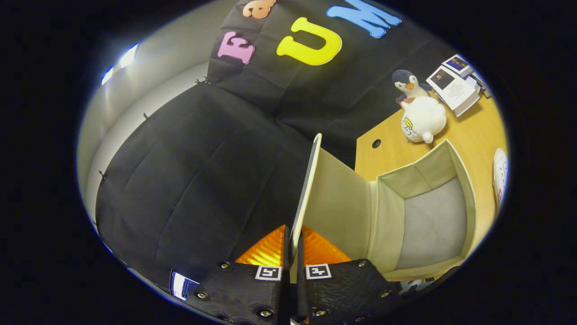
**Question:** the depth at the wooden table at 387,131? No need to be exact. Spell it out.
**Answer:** Sixty centimetres.

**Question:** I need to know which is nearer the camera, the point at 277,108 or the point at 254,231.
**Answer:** The point at 254,231.

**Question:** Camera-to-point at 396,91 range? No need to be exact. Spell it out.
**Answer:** Fifty-one centimetres.

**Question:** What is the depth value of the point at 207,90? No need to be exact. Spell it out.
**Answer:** Eighty-three centimetres.

